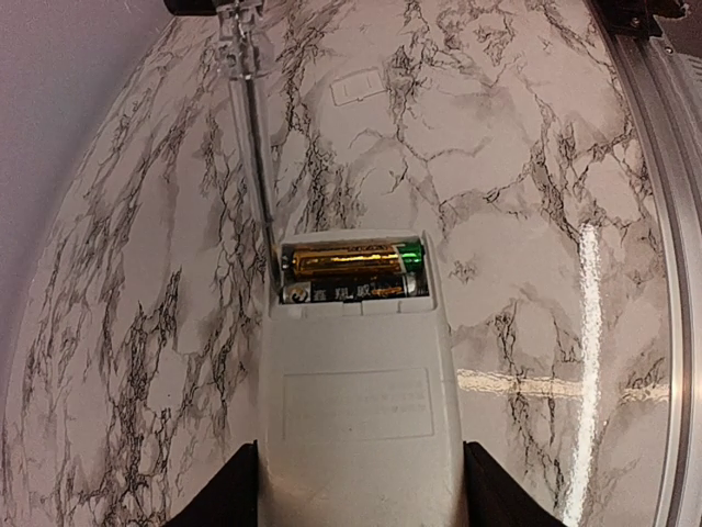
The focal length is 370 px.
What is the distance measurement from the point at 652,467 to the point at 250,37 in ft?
0.904

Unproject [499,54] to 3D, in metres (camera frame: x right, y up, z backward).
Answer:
(0.135, 0.206, -0.294)

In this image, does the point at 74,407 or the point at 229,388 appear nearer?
the point at 229,388

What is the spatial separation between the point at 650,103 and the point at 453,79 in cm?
18.6

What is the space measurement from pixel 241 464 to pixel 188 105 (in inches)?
17.65

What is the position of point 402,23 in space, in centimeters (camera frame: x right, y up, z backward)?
(4.9, 27.4, -34.7)

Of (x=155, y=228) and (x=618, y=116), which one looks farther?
(x=155, y=228)

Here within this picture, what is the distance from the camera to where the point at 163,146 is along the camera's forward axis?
382 millimetres

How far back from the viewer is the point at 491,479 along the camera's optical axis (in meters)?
0.071

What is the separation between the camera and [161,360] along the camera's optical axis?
10.89 inches

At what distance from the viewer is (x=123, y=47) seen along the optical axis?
51.2 centimetres

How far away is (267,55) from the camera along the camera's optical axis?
2.54 inches

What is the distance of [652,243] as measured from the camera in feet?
0.657

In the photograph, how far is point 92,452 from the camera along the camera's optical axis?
0.266m

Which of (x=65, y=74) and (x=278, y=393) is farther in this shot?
(x=65, y=74)

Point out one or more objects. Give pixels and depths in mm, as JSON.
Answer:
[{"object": "small flat white cover plate", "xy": [355, 86], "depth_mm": 324}, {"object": "remote control", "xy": [357, 406], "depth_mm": 88}]

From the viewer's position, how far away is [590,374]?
0.188 metres

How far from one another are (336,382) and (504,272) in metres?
0.169
